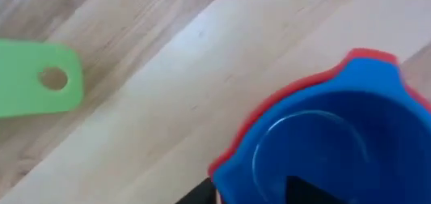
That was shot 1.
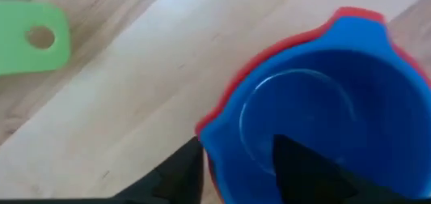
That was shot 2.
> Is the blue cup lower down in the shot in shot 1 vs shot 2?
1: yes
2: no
1: yes
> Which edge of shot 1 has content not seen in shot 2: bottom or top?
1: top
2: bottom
1: top
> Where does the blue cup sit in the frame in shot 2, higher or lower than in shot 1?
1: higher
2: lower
1: higher
